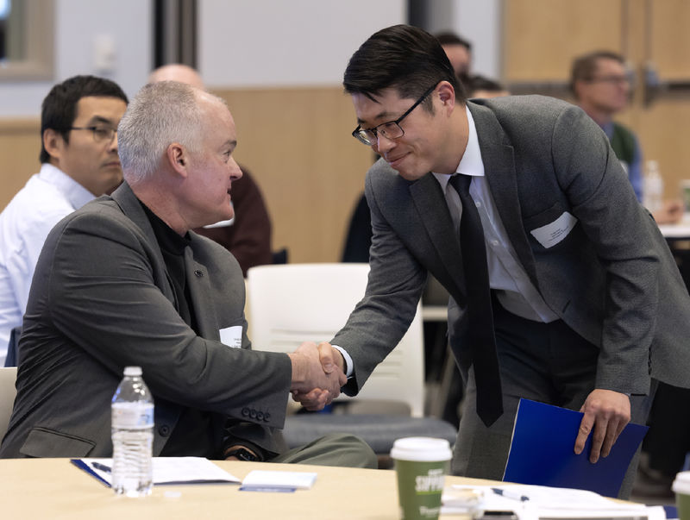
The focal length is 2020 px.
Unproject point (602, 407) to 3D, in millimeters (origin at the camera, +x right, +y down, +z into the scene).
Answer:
(531, 304, 4176)

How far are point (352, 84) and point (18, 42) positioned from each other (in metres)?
9.02

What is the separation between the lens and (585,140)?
13.9 ft

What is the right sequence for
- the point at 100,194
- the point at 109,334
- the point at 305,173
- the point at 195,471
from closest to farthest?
the point at 195,471, the point at 109,334, the point at 100,194, the point at 305,173

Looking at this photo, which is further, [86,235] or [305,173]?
[305,173]

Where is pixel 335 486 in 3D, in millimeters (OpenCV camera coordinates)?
(-14, 349, 3113)

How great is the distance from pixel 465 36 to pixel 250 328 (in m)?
5.98

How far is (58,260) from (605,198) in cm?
114

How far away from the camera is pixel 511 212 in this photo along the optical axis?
4.38 m

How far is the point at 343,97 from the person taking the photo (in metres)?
12.5

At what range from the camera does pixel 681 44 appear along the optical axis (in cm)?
1313

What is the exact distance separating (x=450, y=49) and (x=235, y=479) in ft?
22.1

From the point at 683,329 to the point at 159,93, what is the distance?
1.29m

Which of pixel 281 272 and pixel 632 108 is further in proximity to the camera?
pixel 632 108

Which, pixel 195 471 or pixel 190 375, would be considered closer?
pixel 195 471

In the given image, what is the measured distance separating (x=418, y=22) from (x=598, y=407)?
30.4ft

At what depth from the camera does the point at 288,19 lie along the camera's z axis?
1235 cm

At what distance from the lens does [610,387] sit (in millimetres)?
4262

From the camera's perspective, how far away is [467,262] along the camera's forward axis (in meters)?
4.46

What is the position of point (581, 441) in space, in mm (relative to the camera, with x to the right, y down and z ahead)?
(478, 368, 4086)

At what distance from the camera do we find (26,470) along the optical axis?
332cm

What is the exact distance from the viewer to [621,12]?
1298cm

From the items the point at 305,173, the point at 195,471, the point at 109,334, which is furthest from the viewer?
the point at 305,173
